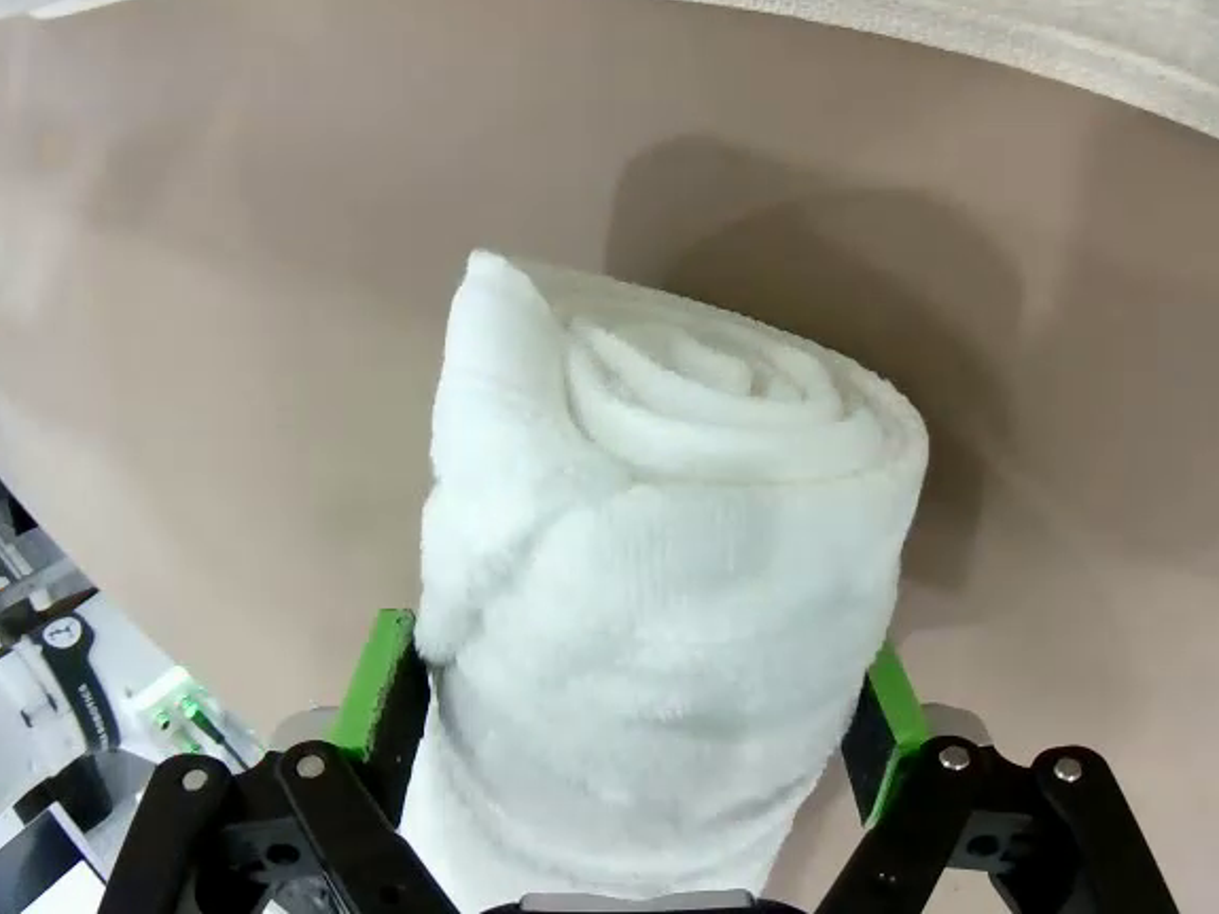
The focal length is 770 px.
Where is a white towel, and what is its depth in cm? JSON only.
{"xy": [675, 499], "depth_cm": 9.8}
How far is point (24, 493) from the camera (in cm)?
38.6
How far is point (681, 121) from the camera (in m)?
0.143
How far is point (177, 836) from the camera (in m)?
0.080
